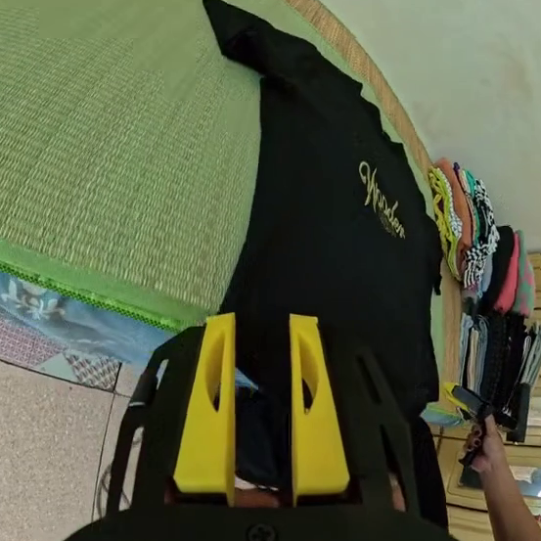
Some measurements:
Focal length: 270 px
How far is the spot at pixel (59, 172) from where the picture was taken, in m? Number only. 0.150
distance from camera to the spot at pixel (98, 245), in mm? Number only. 159
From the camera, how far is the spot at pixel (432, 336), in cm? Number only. 63.3
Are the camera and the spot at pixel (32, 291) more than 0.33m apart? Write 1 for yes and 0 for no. 0
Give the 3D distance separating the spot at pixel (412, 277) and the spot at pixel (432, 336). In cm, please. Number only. 22.7
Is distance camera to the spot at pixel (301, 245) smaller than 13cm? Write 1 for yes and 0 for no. 0
